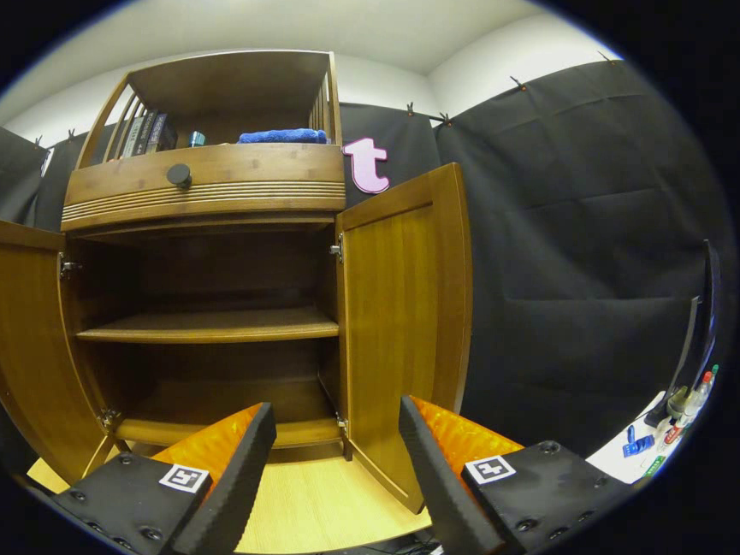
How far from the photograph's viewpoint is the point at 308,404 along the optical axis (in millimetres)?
226

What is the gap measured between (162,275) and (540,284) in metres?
0.463

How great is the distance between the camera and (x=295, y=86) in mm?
215

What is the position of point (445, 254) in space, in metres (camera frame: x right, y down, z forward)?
(0.024, -0.008, 0.085)

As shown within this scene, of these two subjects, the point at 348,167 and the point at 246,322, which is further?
the point at 348,167

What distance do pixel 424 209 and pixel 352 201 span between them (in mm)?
306

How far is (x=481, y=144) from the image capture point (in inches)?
15.41

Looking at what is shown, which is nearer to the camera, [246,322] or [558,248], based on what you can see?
[246,322]

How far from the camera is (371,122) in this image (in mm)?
393

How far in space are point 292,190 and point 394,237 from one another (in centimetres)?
8.0

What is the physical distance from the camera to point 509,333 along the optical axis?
36.2 centimetres

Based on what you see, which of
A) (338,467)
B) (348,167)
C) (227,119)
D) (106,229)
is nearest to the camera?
(106,229)

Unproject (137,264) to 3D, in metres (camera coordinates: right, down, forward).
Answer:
(-0.242, -0.019, 0.210)

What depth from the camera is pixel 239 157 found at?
137 millimetres

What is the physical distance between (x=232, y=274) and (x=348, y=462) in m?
0.235

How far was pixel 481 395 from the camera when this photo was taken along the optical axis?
0.385m

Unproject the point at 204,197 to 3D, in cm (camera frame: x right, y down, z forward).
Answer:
(-9.2, -5.3, 12.9)

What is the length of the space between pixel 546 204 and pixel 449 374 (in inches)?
13.78

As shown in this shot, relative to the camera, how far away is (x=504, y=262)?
0.378 m

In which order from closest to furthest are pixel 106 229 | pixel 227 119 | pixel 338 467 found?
pixel 106 229 < pixel 338 467 < pixel 227 119

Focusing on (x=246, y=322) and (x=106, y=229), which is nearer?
(x=106, y=229)

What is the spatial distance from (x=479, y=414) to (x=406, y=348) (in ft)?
1.295

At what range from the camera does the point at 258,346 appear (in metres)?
0.264
